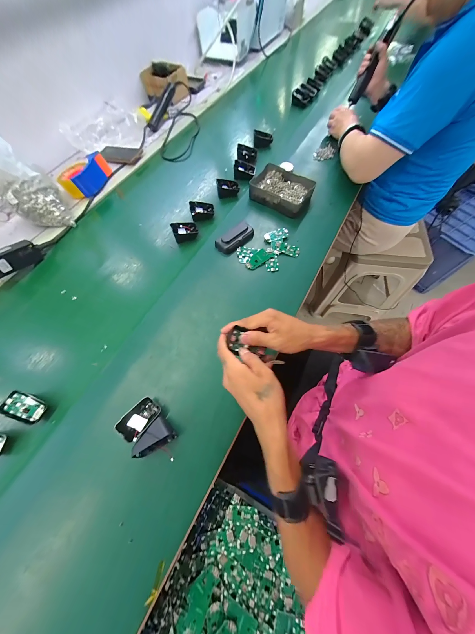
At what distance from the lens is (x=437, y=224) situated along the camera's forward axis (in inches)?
40.25

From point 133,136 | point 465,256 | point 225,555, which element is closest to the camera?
point 225,555

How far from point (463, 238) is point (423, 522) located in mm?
1425

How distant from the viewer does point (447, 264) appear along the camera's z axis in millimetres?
1110

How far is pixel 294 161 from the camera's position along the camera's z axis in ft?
2.159

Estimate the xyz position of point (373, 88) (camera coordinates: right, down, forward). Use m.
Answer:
(0.452, -0.760, 0.681)

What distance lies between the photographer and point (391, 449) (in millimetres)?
221

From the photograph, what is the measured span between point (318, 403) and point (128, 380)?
0.424 metres

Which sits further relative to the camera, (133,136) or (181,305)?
(133,136)

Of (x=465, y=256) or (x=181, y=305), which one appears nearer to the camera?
(x=181, y=305)

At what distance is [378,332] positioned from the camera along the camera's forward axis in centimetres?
35.2

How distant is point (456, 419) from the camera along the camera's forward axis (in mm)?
182

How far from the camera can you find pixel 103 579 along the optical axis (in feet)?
0.965

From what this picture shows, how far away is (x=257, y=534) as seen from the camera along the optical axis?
396mm

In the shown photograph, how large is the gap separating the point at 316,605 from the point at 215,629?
0.295 m

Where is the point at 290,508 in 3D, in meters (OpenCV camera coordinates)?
(0.064, 0.232, 0.247)

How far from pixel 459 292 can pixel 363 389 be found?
0.190 meters

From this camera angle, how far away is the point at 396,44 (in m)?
0.985

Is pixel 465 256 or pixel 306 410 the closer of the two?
pixel 306 410

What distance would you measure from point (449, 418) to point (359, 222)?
2.444 ft

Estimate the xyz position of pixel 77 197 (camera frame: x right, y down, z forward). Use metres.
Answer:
(-0.504, -0.376, 0.642)

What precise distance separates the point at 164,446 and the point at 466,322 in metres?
0.482

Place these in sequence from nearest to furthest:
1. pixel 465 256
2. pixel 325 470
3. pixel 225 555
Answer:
pixel 325 470
pixel 225 555
pixel 465 256
